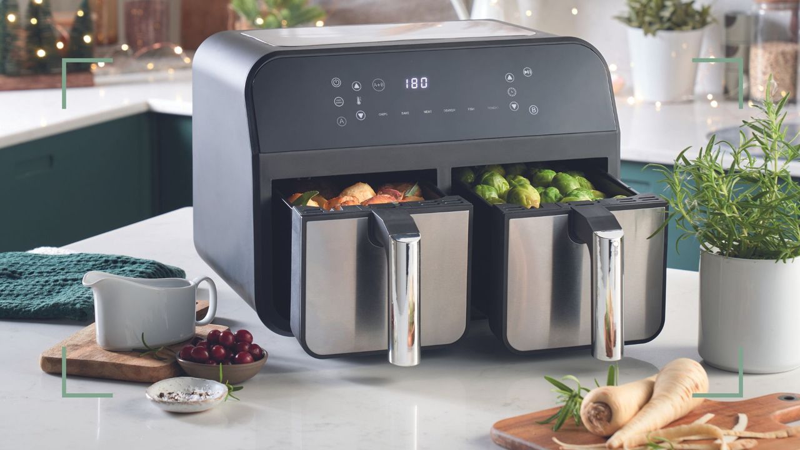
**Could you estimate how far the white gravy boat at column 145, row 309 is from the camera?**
57.1 in.

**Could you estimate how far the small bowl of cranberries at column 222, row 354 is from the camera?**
55.4 in.

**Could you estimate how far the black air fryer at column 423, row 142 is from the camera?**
60.1 in.

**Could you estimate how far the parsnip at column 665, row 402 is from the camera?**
51.2 in.

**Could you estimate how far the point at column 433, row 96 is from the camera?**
60.4 in.

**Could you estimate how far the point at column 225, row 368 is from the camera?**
55.1 in.

